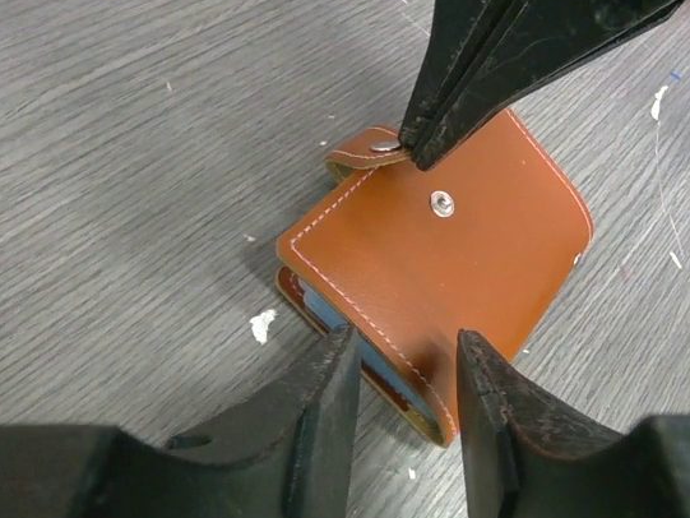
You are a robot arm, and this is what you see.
How far from the camera would you say the surface at <473, 295> is (millimetres)?
In camera coordinates, the surface at <473, 295> has a depth of 166 mm.

From this vantage point, how far off is the surface at <313, 403> (millimetres)?
From the viewpoint of this photo, the surface at <313, 403> is 92 mm away.

Need depth of the light blue credit card at <385, 368> from the camera. Answer in millimetres.
The distance from the camera to the light blue credit card at <385, 368> is 151 mm.

Depth of the brown leather wallet at <449, 246> from the viewer (millimetres)?
The camera depth at the brown leather wallet at <449, 246> is 168 mm.

